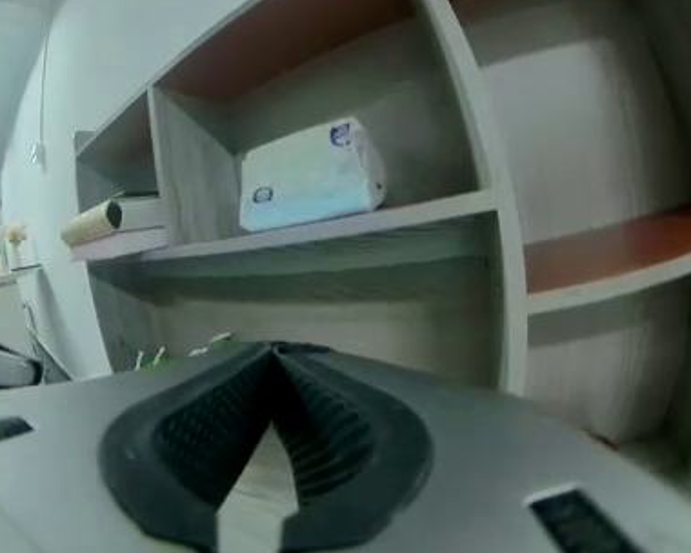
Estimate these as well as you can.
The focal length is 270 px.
The spot at pixel (231, 291) is at a depth of 0.421 m.
In this image, the depth of the spot at pixel (397, 217) is roughly 0.184 m.
In this photo, of the spot at pixel (119, 231) and the spot at pixel (35, 239), the one closer to the camera is the spot at pixel (119, 231).
